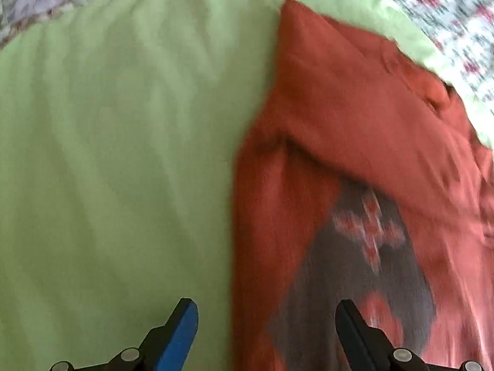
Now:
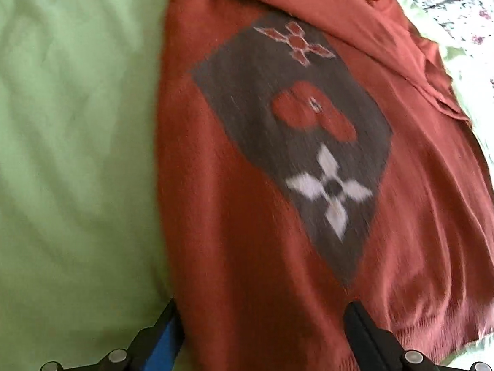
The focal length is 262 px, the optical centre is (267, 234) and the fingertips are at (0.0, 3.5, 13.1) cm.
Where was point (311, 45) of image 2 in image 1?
[385, 232]
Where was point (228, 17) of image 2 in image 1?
[304, 207]
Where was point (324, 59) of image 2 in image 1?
[395, 251]
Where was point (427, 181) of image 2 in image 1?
[454, 355]
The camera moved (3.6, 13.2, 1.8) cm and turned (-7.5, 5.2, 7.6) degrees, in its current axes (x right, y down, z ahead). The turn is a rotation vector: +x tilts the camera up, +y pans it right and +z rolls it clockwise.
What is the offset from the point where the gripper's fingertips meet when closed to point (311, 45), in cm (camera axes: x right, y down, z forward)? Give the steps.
In image 1: (385, 232)
Lens distortion: too large to triangulate
Depth by eye ≈ 19.1 cm
Right of the camera ≈ 4.0 cm
Down from the camera ≈ -17.2 cm
From the fingertips = (right, down, depth) - fingertips = (4.0, -17.2, 19.1) - (0.0, 3.5, 13.1) = (4.0, -20.7, 6.0) cm
Between the fingers? no
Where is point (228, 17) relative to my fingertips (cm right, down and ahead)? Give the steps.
In image 1: (304, 207)
Lens distortion: too large to triangulate
Depth by eye ≈ 15.4 cm
Right of the camera ≈ -3.1 cm
Down from the camera ≈ -17.3 cm
From the fingertips = (right, down, depth) - fingertips = (-3.1, -17.3, 15.4) - (0.0, 3.5, 13.1) = (-3.1, -20.8, 2.3) cm
Between the fingers? no
